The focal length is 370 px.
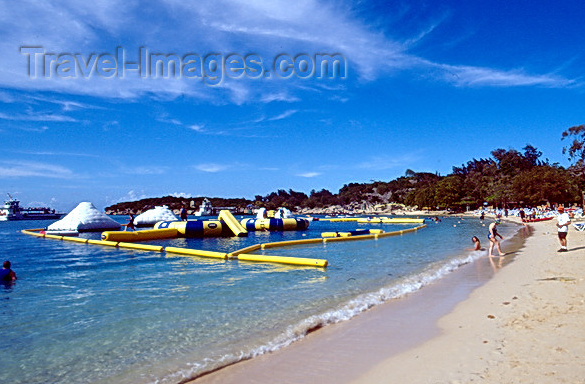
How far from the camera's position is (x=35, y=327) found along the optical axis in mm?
6538

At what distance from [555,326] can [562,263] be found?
6.45 m

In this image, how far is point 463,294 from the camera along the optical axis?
7686 millimetres

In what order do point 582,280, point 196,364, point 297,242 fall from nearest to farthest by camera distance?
point 196,364 < point 582,280 < point 297,242

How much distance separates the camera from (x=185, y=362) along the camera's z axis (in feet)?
15.6

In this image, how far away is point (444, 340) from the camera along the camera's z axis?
485 centimetres

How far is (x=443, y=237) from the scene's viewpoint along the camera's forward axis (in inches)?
961

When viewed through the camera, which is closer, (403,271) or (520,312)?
(520,312)

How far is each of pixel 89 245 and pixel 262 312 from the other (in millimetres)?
20022

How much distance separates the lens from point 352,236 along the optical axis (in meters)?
24.1

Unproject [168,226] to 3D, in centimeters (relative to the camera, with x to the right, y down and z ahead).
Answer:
(-923, 259, 2832)

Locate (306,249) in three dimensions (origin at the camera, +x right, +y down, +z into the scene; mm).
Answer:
(742, 2937, 18889)

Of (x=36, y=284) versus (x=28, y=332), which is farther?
(x=36, y=284)

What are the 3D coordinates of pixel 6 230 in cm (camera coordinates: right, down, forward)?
(-3586, 486, 4868)

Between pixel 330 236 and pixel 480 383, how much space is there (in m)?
20.4

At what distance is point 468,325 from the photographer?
540 cm

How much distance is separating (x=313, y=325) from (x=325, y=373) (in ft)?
6.11

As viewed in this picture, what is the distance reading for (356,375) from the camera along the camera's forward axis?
158 inches

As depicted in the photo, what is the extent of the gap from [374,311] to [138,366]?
4.05 m

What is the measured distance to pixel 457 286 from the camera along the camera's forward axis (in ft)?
28.4

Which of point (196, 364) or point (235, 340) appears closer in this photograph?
point (196, 364)

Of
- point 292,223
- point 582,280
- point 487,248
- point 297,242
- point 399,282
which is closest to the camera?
point 582,280

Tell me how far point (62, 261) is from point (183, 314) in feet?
39.1
